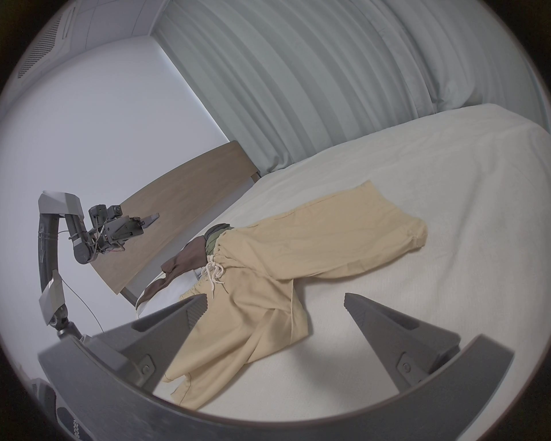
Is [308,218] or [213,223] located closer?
[308,218]

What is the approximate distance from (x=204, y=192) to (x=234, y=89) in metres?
0.926

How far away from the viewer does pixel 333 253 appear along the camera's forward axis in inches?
7.99

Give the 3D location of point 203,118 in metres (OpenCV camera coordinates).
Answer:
(-0.686, -0.986, 1.176)

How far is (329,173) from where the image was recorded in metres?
0.530

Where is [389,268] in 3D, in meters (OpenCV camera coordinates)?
(0.132, 0.055, 0.141)

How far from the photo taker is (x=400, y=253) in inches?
5.34

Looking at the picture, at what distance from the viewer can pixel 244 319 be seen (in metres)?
0.173

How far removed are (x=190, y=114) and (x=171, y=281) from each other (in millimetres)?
1435

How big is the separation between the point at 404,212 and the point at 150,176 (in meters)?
1.318

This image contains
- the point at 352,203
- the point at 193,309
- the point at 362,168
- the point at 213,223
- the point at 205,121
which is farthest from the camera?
the point at 205,121

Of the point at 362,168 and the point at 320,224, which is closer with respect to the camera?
the point at 320,224

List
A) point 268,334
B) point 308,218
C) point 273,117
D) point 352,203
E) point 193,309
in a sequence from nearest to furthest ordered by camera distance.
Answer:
point 193,309 → point 268,334 → point 352,203 → point 308,218 → point 273,117

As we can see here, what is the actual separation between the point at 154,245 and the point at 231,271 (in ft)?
2.540

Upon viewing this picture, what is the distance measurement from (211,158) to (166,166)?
373mm

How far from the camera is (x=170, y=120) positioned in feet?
3.127

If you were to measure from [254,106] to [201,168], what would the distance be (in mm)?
683

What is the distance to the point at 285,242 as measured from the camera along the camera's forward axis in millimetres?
294

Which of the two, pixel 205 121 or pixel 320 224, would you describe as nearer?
pixel 320 224

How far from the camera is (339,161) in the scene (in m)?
0.595

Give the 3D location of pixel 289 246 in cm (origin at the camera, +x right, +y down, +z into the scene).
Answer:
(2.7, 4.8, 27.5)

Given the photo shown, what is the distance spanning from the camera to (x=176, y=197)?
912mm

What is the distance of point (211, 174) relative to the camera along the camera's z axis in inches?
44.26
